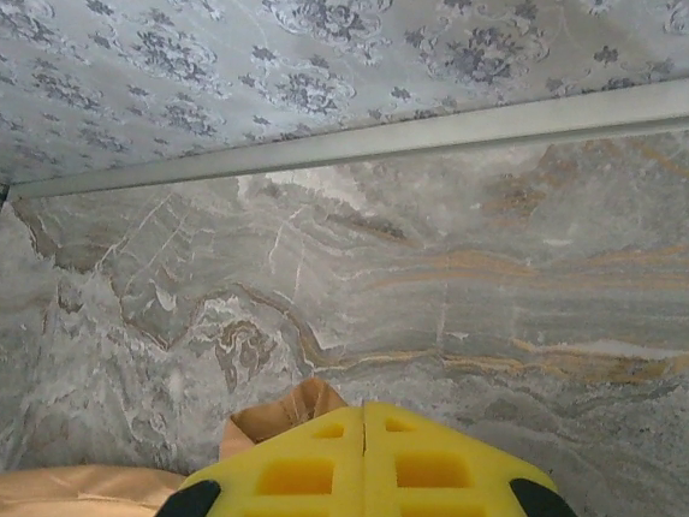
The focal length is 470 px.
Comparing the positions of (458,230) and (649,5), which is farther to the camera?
(458,230)

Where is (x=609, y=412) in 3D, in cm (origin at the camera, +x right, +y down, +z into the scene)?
(12.1, 7.1, 21.0)

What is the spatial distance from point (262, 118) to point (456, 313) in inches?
7.87

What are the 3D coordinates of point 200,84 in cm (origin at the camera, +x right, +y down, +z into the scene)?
(-9.5, -11.5, 31.0)

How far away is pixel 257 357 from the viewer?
1.059 ft

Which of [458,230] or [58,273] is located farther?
[58,273]

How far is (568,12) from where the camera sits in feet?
0.68

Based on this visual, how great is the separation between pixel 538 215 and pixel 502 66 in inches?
3.29

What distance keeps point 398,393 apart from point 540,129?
0.17 meters

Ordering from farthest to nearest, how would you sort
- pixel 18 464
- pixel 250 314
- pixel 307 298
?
pixel 18 464 → pixel 250 314 → pixel 307 298

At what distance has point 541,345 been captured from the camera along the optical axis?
9.11 inches

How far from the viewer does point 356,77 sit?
0.28m

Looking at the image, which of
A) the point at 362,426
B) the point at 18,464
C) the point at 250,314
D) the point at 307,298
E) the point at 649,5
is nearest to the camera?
the point at 362,426

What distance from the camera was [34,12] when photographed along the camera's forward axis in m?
0.26

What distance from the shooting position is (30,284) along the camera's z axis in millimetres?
501

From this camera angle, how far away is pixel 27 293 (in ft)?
1.64

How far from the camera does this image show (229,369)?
0.33 metres

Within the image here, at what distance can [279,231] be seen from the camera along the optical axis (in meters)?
0.34

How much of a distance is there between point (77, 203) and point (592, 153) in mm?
477

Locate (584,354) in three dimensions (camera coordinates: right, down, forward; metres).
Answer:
(0.115, 0.046, 0.221)

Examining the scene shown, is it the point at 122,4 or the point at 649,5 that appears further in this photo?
the point at 122,4

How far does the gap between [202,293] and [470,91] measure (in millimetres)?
241

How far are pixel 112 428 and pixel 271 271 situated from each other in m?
0.19
